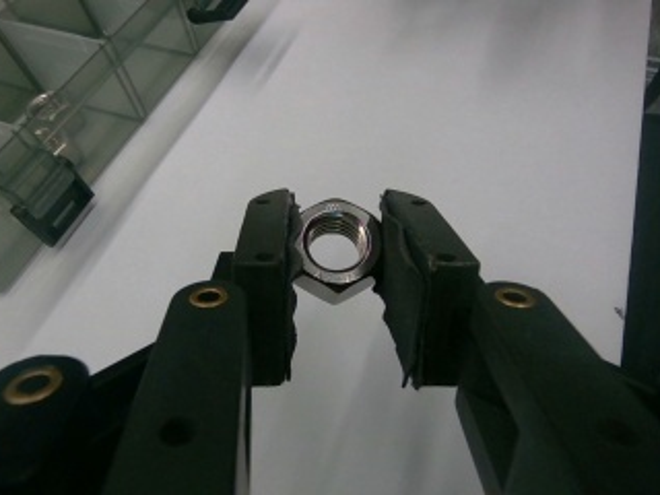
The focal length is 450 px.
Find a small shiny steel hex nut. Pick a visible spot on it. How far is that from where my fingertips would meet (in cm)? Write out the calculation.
Where the fingertips would meet: at (346, 255), depth ≈ 11.2 cm
Small shiny steel hex nut: at (333, 217), depth ≈ 10.3 cm
Ahead = object depth − fingertip depth = 10.3 − 11.2 = -0.9 cm
Right of the fingertips ≈ -0.4 cm
Down from the fingertips ≈ -0.9 cm
Distance = √(ahead² + right² + down²) = √((-0.9)² + (-0.4)² + (-0.9)²) = 1.3 cm
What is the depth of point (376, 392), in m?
0.14
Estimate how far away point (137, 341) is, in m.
0.15
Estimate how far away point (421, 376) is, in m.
0.09
